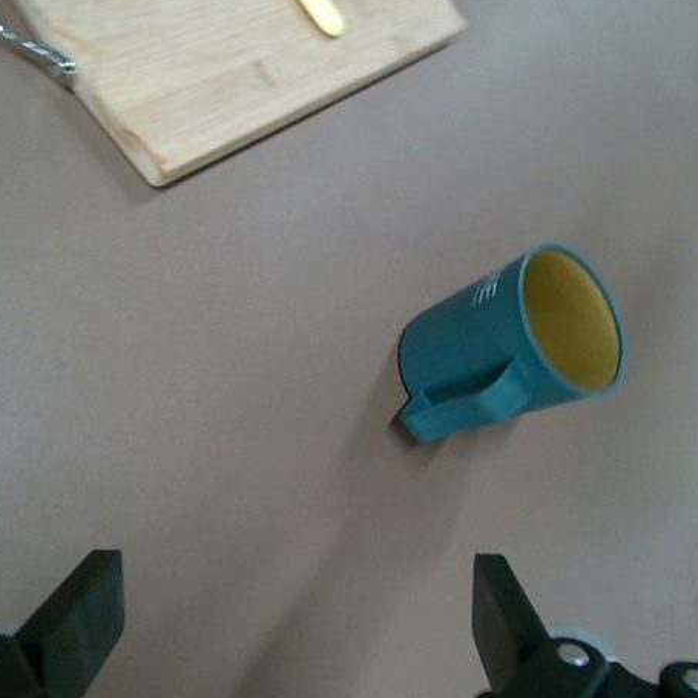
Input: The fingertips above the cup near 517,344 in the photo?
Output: No.
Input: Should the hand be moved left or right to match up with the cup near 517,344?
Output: I'm going with right.
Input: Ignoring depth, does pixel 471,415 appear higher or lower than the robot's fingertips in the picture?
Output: Pixel 471,415 is higher in the picture.
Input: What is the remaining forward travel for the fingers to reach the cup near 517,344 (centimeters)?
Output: Approximately 11.2 centimeters.
